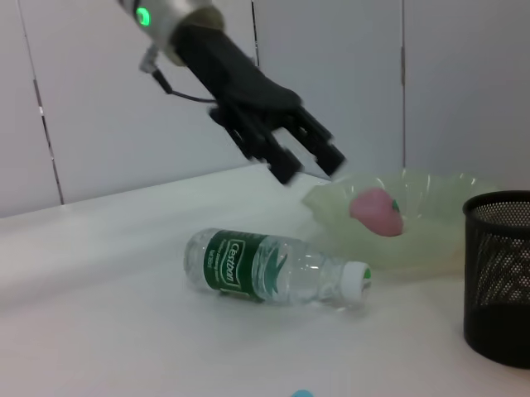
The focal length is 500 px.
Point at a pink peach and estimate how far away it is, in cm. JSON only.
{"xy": [377, 211], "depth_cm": 56.8}
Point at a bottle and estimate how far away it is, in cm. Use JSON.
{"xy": [265, 268], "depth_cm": 44.1}
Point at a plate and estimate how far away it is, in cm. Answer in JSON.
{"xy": [431, 224], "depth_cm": 61.7}
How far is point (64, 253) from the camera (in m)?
0.640
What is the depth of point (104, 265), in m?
0.591
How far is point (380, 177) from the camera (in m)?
0.658
